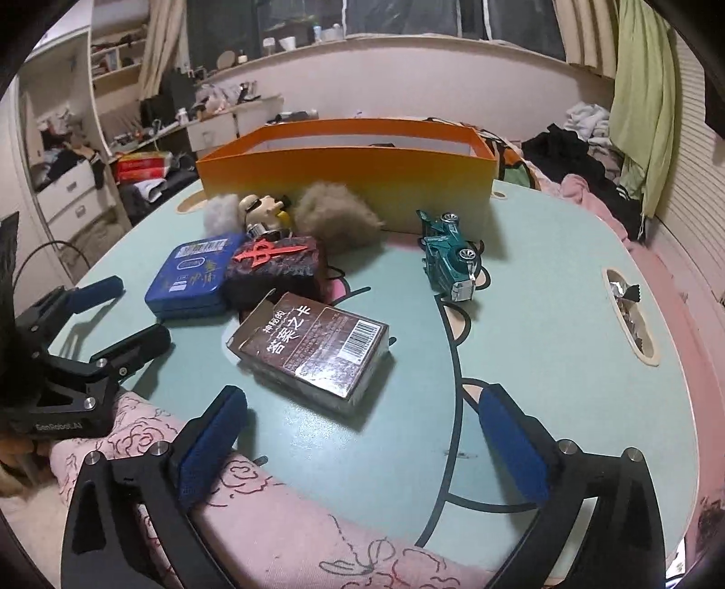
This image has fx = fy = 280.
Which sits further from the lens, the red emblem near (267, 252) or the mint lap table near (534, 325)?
the red emblem
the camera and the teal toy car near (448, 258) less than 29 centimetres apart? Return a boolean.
true
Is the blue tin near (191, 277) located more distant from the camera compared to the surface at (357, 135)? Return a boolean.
false
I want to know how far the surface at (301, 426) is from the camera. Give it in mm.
105 millimetres
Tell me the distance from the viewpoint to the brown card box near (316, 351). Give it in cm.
11.0 centimetres
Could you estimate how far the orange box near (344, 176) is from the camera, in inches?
6.4 inches
